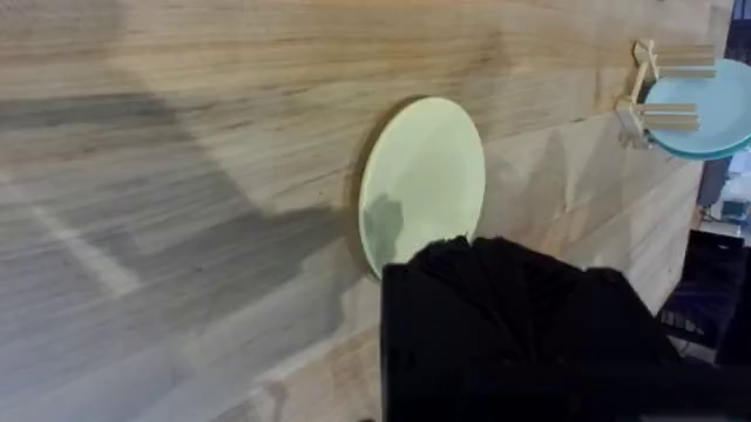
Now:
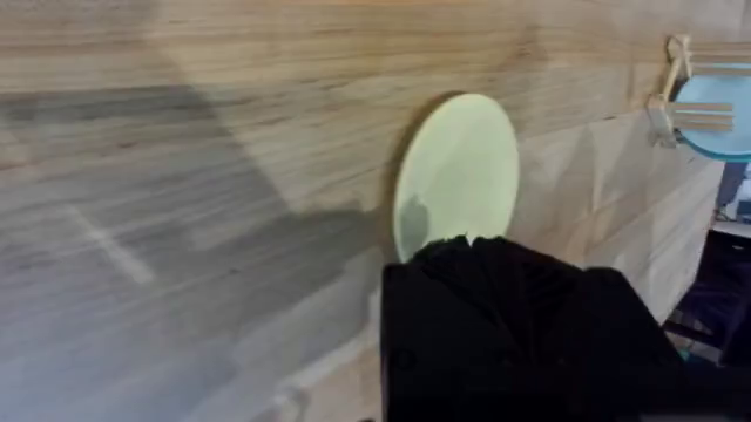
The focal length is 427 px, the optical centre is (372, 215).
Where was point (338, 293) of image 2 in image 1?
[307, 291]
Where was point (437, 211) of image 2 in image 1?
[408, 211]
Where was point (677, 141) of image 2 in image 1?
[649, 141]
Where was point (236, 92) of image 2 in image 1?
[198, 98]
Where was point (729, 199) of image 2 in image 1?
[713, 200]
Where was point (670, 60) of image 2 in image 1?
[637, 64]
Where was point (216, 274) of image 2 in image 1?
[182, 272]
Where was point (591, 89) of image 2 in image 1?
[559, 93]
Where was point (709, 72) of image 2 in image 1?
[675, 74]
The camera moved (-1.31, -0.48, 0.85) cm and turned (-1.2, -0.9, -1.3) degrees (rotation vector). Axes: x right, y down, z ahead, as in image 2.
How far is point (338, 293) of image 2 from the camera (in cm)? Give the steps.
Same point in image 1: (307, 291)
Lens distortion: small
Without the rotation = (307, 291) rotated by (1.2, 0.9, 1.3) degrees = (312, 280)
Shift in x = 312 − 338 = -26 px
Pixels from centre = 312 − 372 = -60 px
Depth = (focal length × move right − pixels from centre × move ahead) ÷ shift = (427 × (-1.31) − (-60) × 0.85) ÷ (-26) = (-559.37 − (-51)) ÷ (-26) = -508.37 ÷ (-26) = 19.6 cm
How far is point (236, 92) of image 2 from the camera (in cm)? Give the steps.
Same point in image 1: (198, 98)
Lens distortion: small
Without the rotation = (198, 98) rotated by (1.2, 0.9, 1.3) degrees = (208, 85)
Shift in x = 208 − 236 = -28 px
Pixels from centre = 208 − 372 = -164 px
Depth = (focal length × move right − pixels from centre × move ahead) ÷ shift = (427 × (-1.31) − (-164) × 0.85) ÷ (-28) = (-559.37 − (-139.4)) ÷ (-28) = -419.97 ÷ (-28) = 15.0 cm
